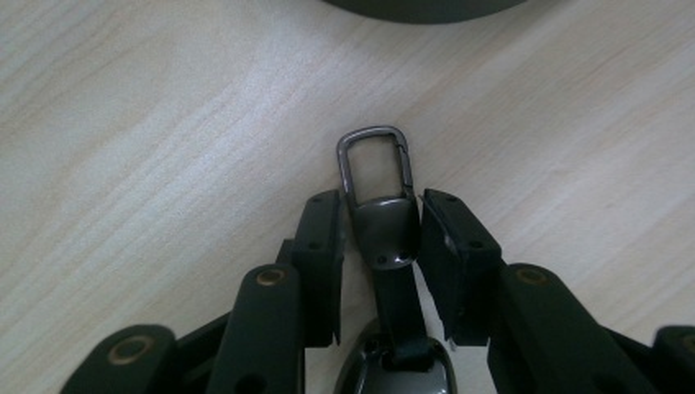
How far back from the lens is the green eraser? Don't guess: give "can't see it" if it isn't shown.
can't see it
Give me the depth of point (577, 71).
0.113 m
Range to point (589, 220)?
0.122 m
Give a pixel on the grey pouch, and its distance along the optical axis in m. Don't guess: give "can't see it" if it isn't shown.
can't see it
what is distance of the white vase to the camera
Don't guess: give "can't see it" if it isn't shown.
can't see it
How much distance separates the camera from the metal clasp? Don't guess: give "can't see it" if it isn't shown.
0.113 m
